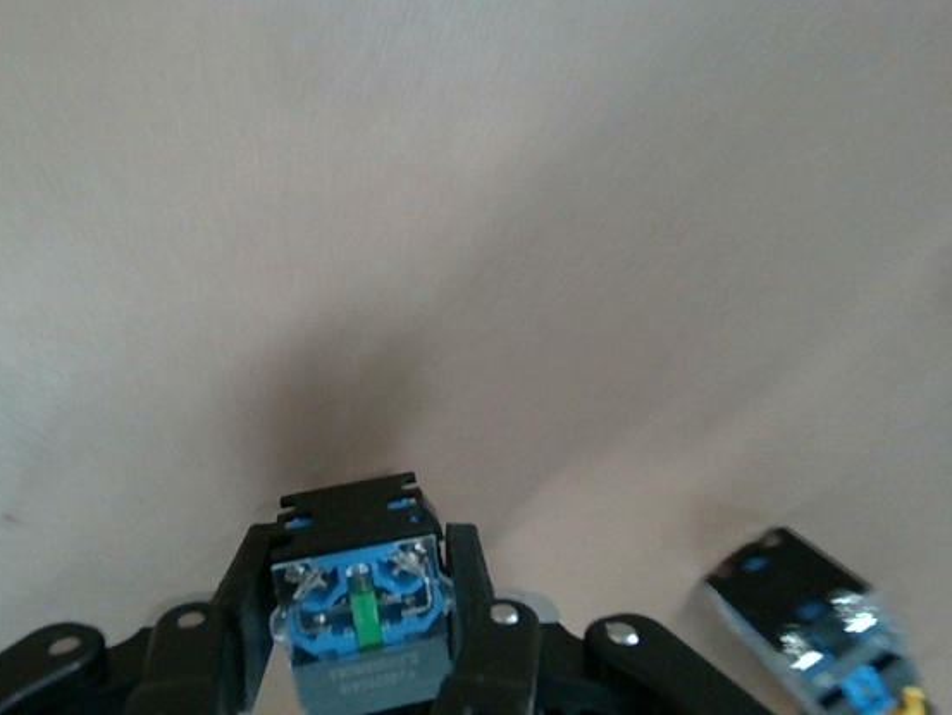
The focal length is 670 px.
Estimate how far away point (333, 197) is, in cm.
16.1
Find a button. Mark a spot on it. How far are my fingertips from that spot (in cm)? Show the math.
Where the fingertips would meet: pixel (364, 561), depth ~ 16.4 cm
Button: pixel (360, 612), depth ~ 13.0 cm
Forward = object depth - fingertip depth = 13.0 - 16.4 = -3.4 cm
Right of the fingertips ~ 0.1 cm
Down from the fingertips ~ -0.3 cm
Distance = sqrt(forward**2 + right**2 + down**2) = sqrt((-3.4)**2 + 0.1**2 + (-0.3)**2) = 3.4 cm
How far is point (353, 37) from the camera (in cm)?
15.5
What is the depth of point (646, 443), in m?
0.19
